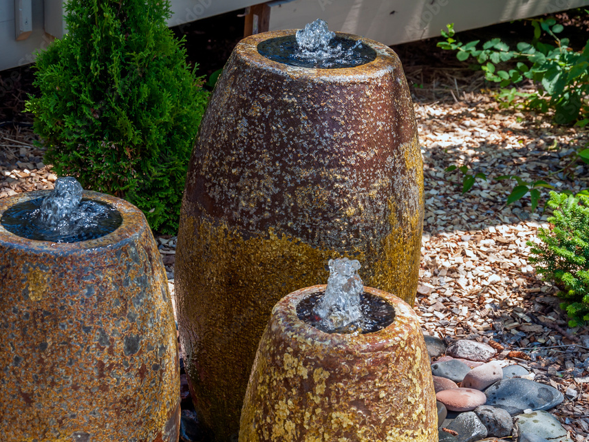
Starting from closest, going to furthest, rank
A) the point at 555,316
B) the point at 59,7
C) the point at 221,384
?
1. the point at 221,384
2. the point at 555,316
3. the point at 59,7

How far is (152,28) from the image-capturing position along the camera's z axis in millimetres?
4410

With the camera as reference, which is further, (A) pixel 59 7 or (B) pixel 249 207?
(A) pixel 59 7

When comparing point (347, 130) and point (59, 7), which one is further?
point (59, 7)

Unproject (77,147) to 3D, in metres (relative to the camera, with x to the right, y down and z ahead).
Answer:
(-1.46, -0.49, 4.54)

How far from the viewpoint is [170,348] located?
85.2 inches

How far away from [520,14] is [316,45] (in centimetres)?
572

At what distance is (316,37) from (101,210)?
1153mm

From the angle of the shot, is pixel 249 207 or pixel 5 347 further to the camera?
pixel 249 207

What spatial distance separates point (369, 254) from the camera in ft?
8.34

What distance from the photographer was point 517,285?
4.58 meters

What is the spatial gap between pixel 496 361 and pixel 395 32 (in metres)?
4.11

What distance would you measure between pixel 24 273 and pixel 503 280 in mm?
3543

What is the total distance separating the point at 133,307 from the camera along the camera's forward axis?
6.47ft

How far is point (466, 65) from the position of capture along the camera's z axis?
8057mm

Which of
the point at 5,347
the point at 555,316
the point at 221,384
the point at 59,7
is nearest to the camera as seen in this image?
the point at 5,347

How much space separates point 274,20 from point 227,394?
4204 mm

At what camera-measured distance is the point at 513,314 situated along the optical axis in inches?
169

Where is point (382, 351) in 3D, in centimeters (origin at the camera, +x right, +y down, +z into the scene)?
(24, 36, 185)

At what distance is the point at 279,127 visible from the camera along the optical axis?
7.84ft

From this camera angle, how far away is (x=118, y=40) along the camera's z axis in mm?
4322

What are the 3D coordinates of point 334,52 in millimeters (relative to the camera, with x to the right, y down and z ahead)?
(158, -672, 2699)

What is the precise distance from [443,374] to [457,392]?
0.26 meters
